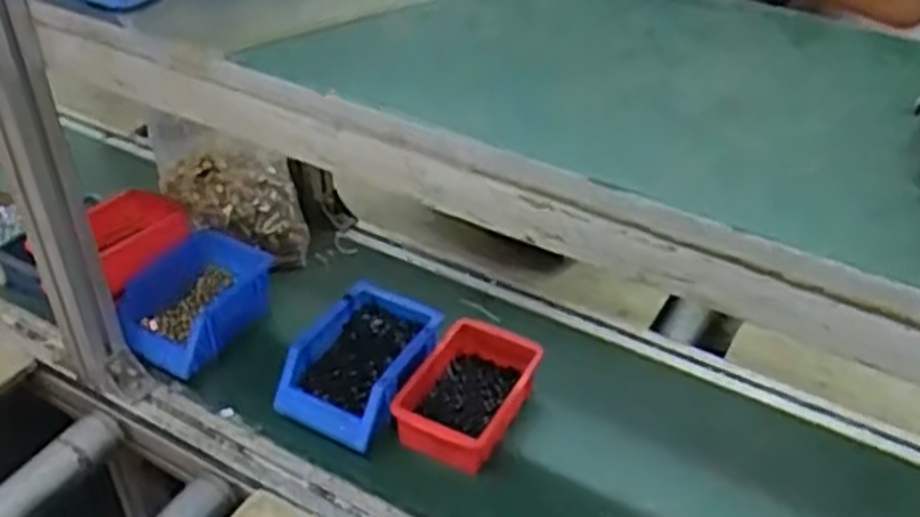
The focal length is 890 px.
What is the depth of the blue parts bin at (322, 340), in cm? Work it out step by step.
Edges: (395, 293), (309, 428)
True span ≈ 16.0 cm
Span in pixels = √((395 − 309)² + (428 − 293)²) = 160 px
Depth = focal length × true span / span in pixels = 890 × 16.0 / 160 = 89.0 cm
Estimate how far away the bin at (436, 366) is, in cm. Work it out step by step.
Edges: (504, 328), (425, 455)
True span ≈ 14.7 cm
Span in pixels = √((504 − 425)² + (455 − 328)²) = 150 px
Depth = focal length × true span / span in pixels = 890 × 14.7 / 150 = 87.2 cm
